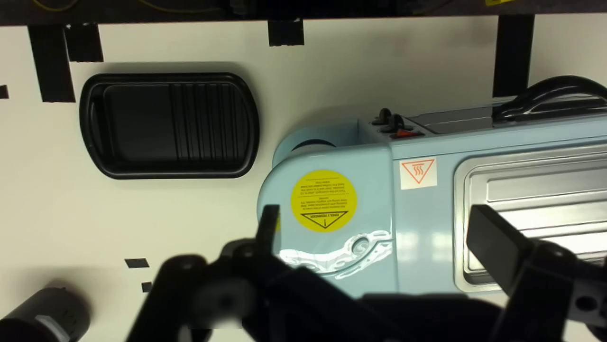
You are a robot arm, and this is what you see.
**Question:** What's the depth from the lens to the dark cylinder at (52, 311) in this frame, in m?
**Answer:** It's about 0.566 m away.

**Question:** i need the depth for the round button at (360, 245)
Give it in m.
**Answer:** Around 0.354 m.

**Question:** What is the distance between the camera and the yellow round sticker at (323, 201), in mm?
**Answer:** Around 343 mm.

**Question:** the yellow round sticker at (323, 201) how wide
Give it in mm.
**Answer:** 65 mm wide.

